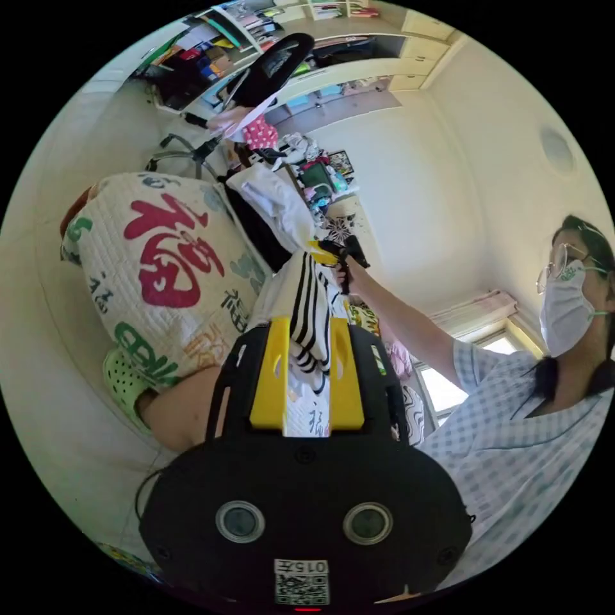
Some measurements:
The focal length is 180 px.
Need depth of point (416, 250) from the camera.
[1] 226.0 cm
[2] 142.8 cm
[1]
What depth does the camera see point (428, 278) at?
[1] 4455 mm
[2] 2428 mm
[2]
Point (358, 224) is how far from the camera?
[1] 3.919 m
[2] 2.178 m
[2]
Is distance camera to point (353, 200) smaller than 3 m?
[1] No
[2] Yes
[2]
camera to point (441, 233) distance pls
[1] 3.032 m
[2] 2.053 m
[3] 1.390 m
[2]
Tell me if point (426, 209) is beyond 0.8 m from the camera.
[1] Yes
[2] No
[1]
